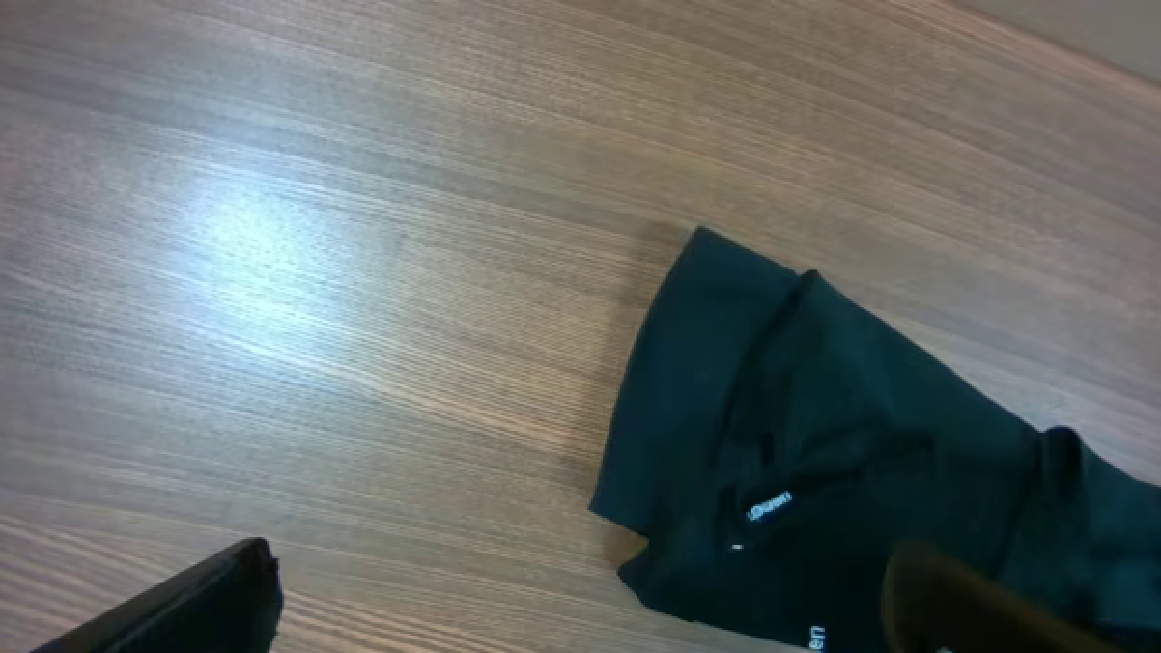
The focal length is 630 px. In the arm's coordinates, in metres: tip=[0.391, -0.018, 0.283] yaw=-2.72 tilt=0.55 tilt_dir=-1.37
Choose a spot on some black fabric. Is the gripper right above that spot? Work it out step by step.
Black fabric: at (798, 424)
Going straight down, the gripper lands at: (521, 439)
Error right in the picture: about 0.162 m
Error up in the picture: about 0.012 m
Picture right, in the arm's axes = (cos(yaw), sin(yaw)) = (cos(-2.72), sin(-2.72)) = (-0.912, -0.409)
Picture up, in the arm's axes = (-sin(yaw), cos(yaw)) = (0.409, -0.912)
Move = error right * picture right + error up * picture up = 0.162 * (-0.912, -0.409) + 0.012 * (0.409, -0.912) = (-0.143, -0.077) m
Goal = tip + move = (0.391, -0.018) + (-0.143, -0.077) = (0.248, -0.095) m
Length of the move = sqrt((-0.143)^2 + (-0.077)^2) = 0.162 m
Lined up (within 0.02 m)? 0.162 >= 0.02, so no
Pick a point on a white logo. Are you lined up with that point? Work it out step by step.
White logo: at (764, 509)
Going straight down, the gripper lands at: (521, 439)
Error right in the picture: about 0.144 m
Error up in the picture: about -0.039 m
Picture right, in the arm's axes = (cos(yaw), sin(yaw)) = (cos(-2.72), sin(-2.72)) = (-0.912, -0.409)
Picture up, in the arm's axes = (-sin(yaw), cos(yaw)) = (0.409, -0.912)
Move = error right * picture right + error up * picture up = 0.144 * (-0.912, -0.409) + (-0.039) * (0.409, -0.912) = (-0.147, -0.023) m
Goal = tip + move = (0.391, -0.018) + (-0.147, -0.023) = (0.244, -0.041) m
Length of the move = sqrt((-0.147)^2 + (-0.023)^2) = 0.149 m
Lined up (within 0.02 m)? 0.149 >= 0.02, so no
